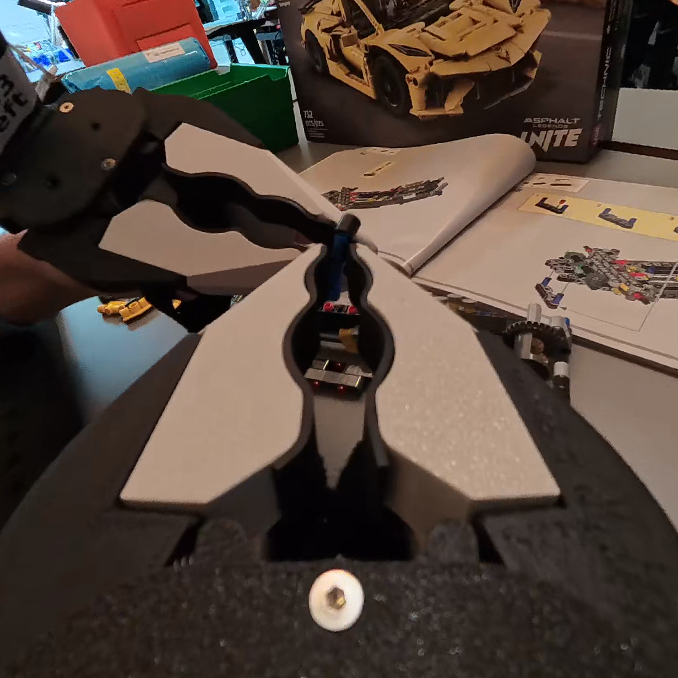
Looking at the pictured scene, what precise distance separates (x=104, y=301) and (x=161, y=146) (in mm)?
254

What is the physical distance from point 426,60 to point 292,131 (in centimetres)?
23.9

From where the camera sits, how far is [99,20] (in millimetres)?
1148

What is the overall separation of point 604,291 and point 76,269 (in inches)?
11.07

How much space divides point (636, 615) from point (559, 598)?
1.1 cm

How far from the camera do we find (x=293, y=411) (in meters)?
0.079

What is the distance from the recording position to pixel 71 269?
0.166 metres

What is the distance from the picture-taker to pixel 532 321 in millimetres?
230

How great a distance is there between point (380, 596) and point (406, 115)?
20.77 inches

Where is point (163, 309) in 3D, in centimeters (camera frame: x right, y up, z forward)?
(-7.7, 1.5, 19.4)

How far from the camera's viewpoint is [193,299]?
0.192 meters

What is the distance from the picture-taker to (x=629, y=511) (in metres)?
0.065

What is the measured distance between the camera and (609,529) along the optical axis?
63 millimetres

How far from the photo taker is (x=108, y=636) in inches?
2.00

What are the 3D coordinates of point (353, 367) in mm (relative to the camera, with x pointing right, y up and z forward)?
(8, -14, 264)

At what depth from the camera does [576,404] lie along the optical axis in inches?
8.72

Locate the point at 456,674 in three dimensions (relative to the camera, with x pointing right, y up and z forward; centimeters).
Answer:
(1.2, -3.3, 4.8)
